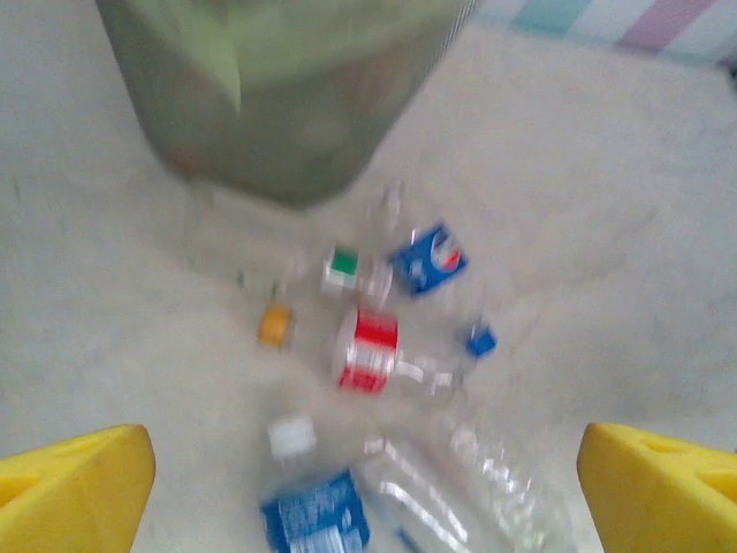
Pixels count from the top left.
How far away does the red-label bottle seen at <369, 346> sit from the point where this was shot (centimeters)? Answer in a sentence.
The distance between the lens and the red-label bottle seen at <369, 346> is 31.0 cm.
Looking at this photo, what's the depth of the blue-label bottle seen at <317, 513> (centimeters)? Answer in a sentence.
Relative to the camera, the blue-label bottle seen at <317, 513> sits at a depth of 26.5 cm.
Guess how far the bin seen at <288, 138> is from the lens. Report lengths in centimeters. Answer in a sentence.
Measured from the camera, the bin seen at <288, 138> is 26.7 cm away.
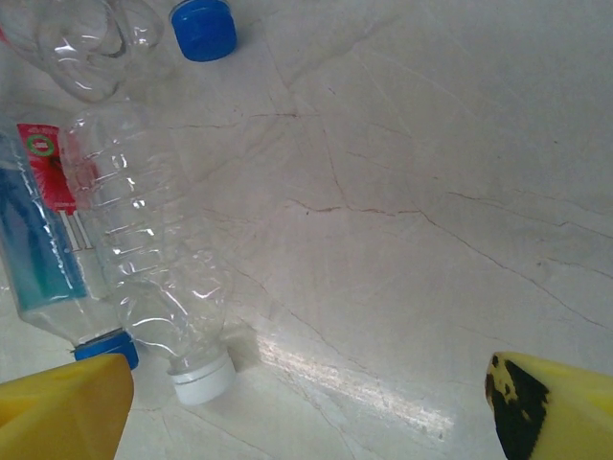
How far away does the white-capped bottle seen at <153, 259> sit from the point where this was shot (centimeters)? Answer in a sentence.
The distance between the lens and the white-capped bottle seen at <153, 259> is 18.5 cm.
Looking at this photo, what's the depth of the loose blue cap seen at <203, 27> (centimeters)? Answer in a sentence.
Relative to the camera, the loose blue cap seen at <203, 27> sits at a depth of 18.2 cm.
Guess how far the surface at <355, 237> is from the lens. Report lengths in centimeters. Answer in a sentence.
Measured from the camera, the surface at <355, 237> is 19.2 cm away.
